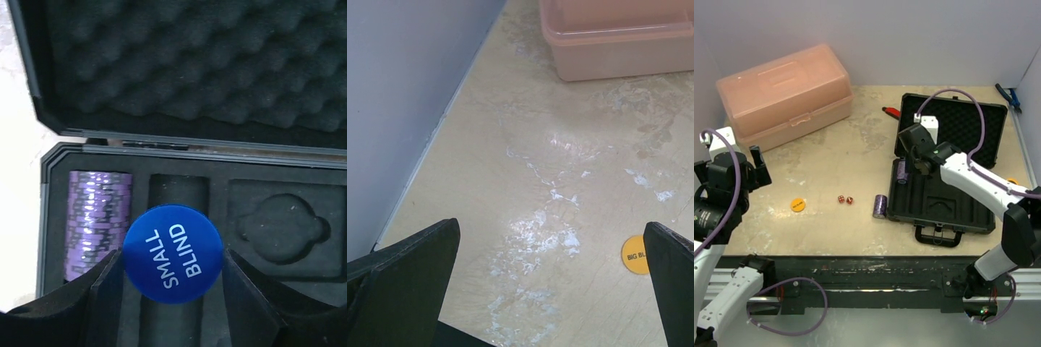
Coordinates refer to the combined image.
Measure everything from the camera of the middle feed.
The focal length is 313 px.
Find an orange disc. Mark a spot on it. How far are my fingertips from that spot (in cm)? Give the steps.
Where the fingertips would meet: at (551, 226), depth ~ 14.8 cm
Orange disc: at (634, 255), depth ~ 39.2 cm
Ahead = object depth - fingertip depth = 39.2 - 14.8 = 24.4 cm
Right of the fingertips ~ 9.4 cm
Down from the fingertips ~ 7.6 cm
Distance = sqrt(ahead**2 + right**2 + down**2) = sqrt(24.4**2 + 9.4**2 + 7.6**2) = 27.2 cm
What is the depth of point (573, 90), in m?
0.454
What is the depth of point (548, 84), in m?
0.458
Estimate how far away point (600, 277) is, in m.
0.389
